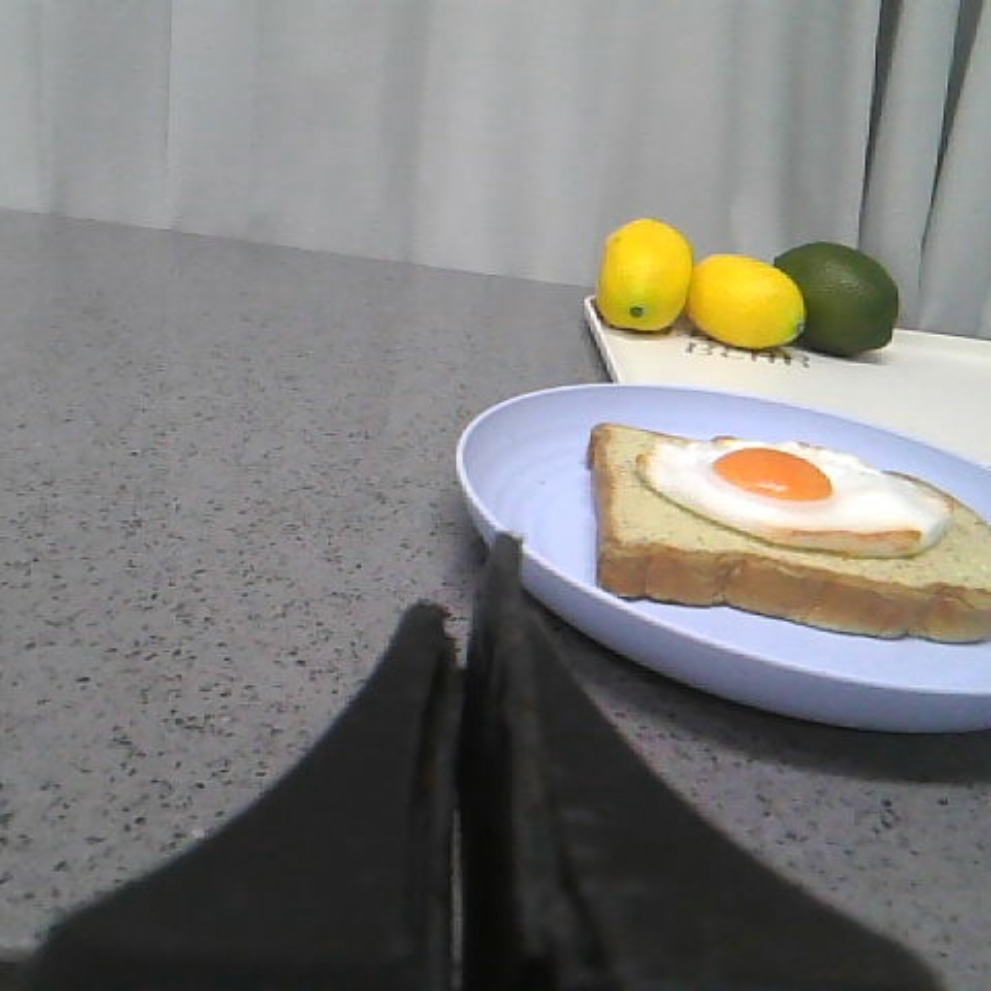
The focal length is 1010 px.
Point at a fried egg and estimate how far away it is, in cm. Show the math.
Pixel: (789, 527)
Edges: (639, 466), (948, 524)
Size in the image = √((948 − 639)² + (524 − 466)²) = 314 px
True size ≈ 10.3 cm
Distance from the camera = focal length × true size / size in the image = 1010 × 10.3 / 314 = 33.1 cm
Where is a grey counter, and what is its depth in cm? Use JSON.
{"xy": [131, 475], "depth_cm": 37.1}
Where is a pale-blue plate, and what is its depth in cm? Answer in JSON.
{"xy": [531, 486], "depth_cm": 38.2}
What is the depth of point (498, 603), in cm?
11.8
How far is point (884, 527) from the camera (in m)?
0.330
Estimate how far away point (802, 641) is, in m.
0.313
